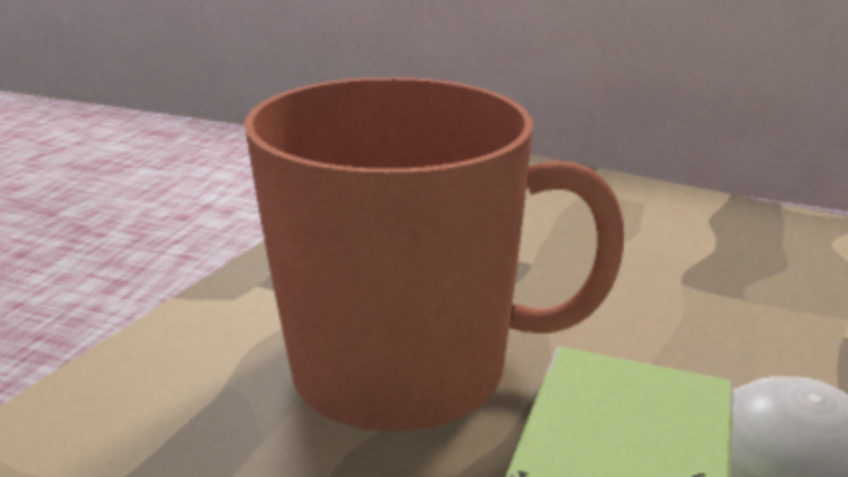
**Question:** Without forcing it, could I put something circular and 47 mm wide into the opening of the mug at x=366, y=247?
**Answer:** yes

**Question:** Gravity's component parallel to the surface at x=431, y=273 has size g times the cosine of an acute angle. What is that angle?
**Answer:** 3 degrees

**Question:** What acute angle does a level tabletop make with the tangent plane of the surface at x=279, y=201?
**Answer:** 88 degrees

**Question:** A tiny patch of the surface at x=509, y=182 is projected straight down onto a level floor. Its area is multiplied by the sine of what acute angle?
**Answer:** 2 degrees

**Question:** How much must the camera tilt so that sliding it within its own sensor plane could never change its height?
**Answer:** 63 degrees

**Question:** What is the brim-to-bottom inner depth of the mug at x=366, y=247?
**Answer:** 97 mm

